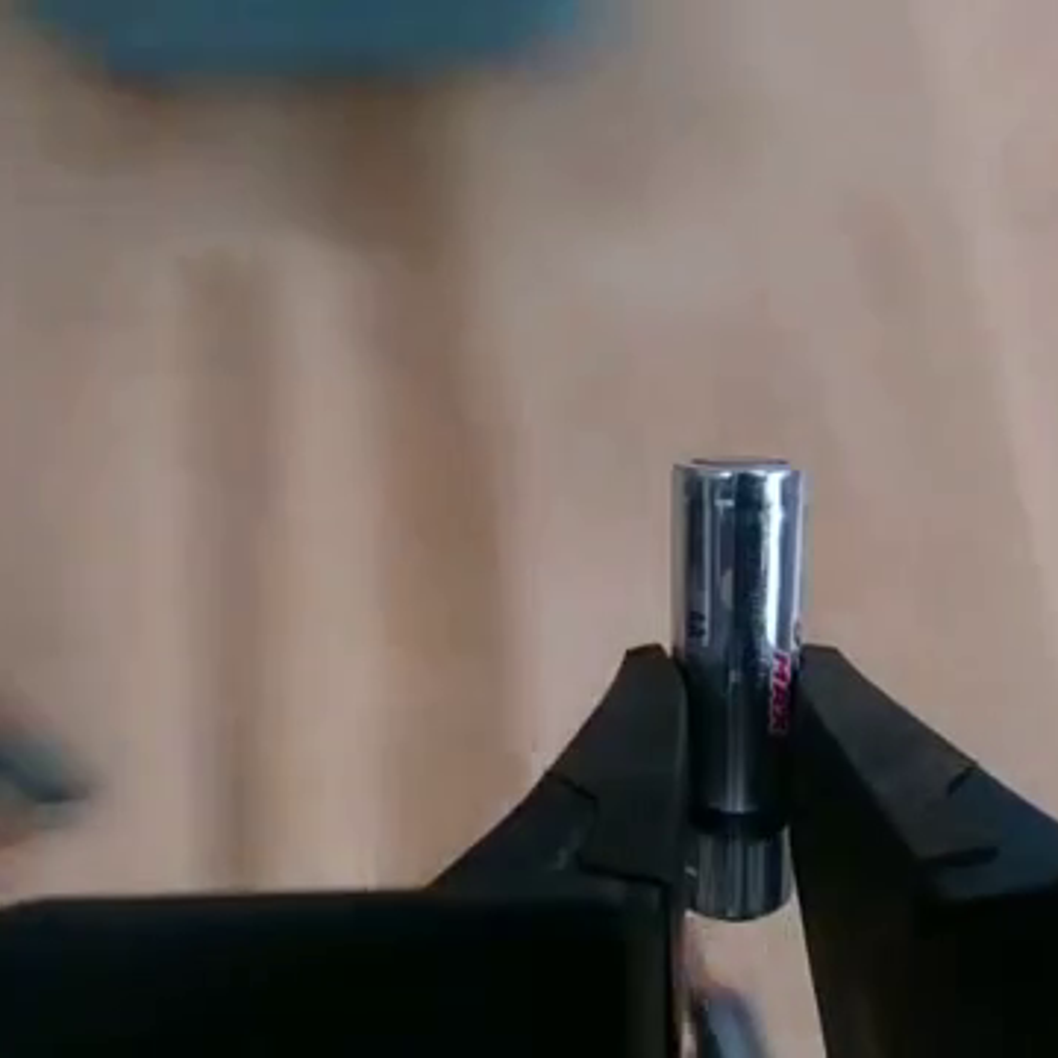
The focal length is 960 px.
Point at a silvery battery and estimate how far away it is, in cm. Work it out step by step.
Pixel: (736, 574)
Opposite edges: (739, 462), (739, 918)
Size in pixels = 918 - 462 = 456 px
Real size ≈ 4.5 cm
Depth = focal length · real size / size in pixels = 960 · 4.5 / 456 = 9.5 cm
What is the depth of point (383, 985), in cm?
3.6
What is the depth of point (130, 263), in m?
0.294
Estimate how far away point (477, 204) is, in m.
0.285
